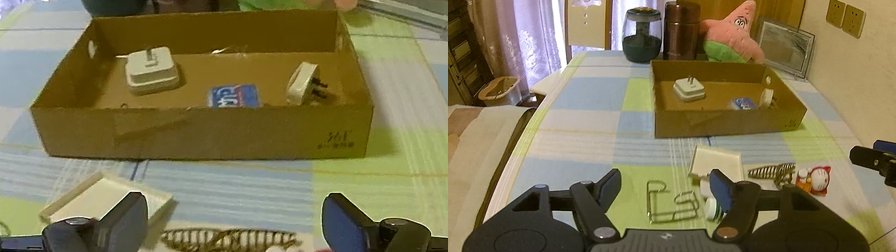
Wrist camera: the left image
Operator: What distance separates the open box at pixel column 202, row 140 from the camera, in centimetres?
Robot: Its depth is about 40.7 cm.
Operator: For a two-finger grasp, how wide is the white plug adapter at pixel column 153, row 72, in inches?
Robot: 2.4 in or so.
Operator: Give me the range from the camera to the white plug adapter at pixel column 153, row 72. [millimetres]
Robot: That's 512 mm.
